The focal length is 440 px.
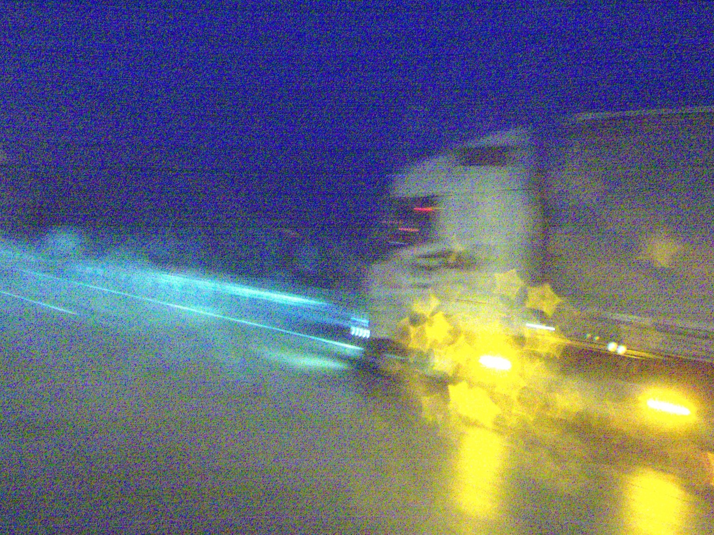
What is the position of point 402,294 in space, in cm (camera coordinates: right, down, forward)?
(70, 40, 674)

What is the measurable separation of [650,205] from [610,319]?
4.57 ft

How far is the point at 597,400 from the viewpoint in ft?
17.9

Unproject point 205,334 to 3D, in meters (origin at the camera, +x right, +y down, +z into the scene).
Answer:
(-3.31, 1.40, 9.50)

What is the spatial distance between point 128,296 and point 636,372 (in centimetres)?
1465

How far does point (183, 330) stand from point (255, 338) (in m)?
1.56

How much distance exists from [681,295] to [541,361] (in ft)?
5.63

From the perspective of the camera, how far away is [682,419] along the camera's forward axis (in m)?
5.04

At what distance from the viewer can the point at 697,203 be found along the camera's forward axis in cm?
516

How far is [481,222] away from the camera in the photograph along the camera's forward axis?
637 cm

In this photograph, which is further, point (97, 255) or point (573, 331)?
point (97, 255)

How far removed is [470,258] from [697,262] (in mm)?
2599

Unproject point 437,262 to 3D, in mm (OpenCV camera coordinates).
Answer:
(1218, -74, 6665)

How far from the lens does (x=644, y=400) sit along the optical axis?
5269mm

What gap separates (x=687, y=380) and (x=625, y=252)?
1.54 meters

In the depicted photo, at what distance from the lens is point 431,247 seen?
6.65 meters

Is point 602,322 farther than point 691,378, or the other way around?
point 602,322

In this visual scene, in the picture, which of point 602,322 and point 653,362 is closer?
point 653,362

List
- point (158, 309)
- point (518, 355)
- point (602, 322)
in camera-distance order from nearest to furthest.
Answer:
point (602, 322) < point (518, 355) < point (158, 309)

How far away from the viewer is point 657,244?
17.4ft

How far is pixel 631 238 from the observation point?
5459mm

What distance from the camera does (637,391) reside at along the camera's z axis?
5312mm

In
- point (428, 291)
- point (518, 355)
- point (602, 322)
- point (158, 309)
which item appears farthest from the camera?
point (158, 309)
